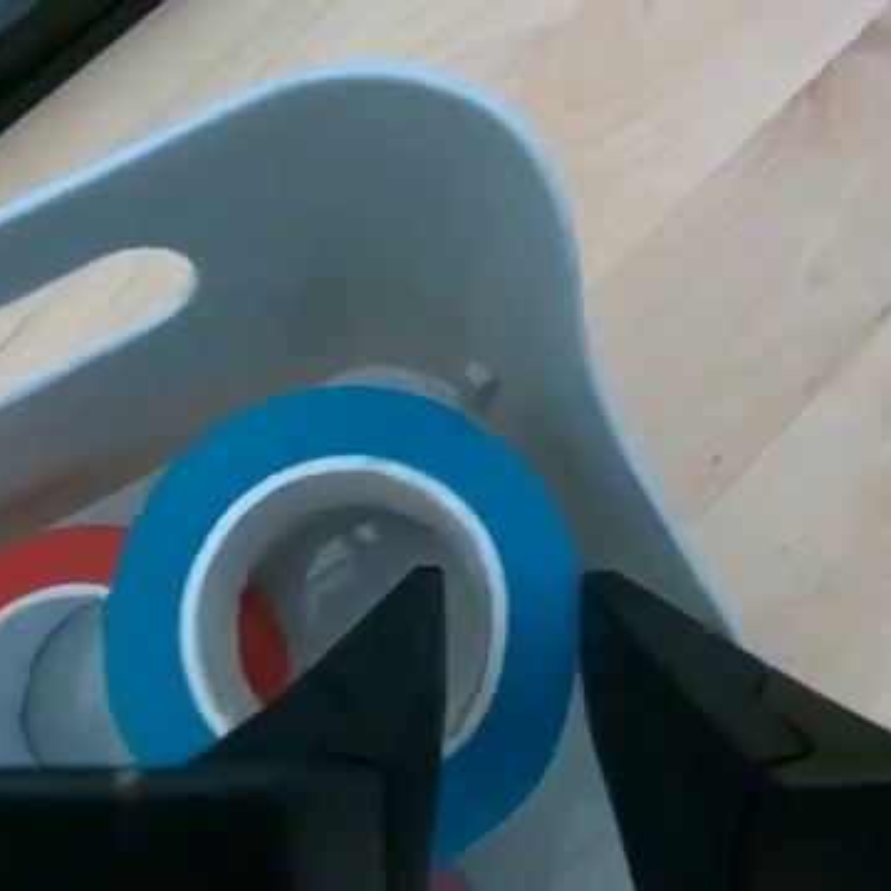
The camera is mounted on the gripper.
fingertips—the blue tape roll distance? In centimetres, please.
~3.4 cm
